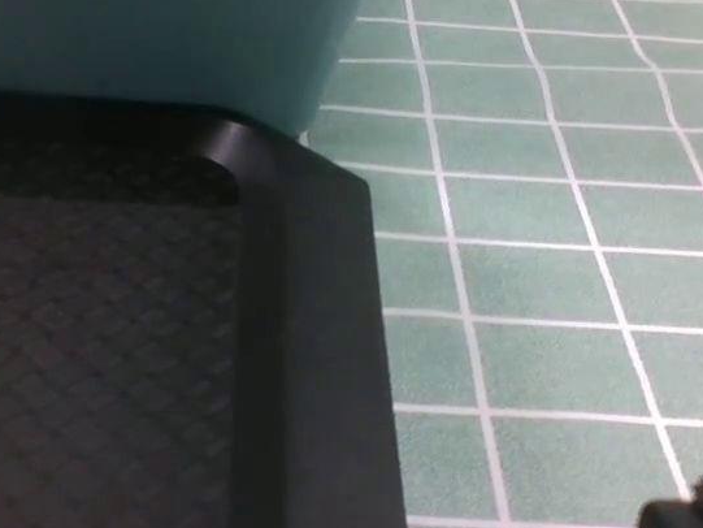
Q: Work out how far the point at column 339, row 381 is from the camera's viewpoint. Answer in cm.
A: 26.8 cm
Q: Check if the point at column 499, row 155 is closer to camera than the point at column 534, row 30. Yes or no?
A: yes
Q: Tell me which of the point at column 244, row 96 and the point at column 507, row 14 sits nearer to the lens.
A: the point at column 244, row 96
